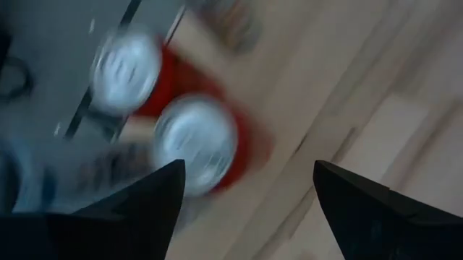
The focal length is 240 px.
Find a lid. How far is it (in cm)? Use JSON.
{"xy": [195, 129], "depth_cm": 13.5}
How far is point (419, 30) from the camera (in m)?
0.251
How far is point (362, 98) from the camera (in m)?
0.264
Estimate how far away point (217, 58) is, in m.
0.266
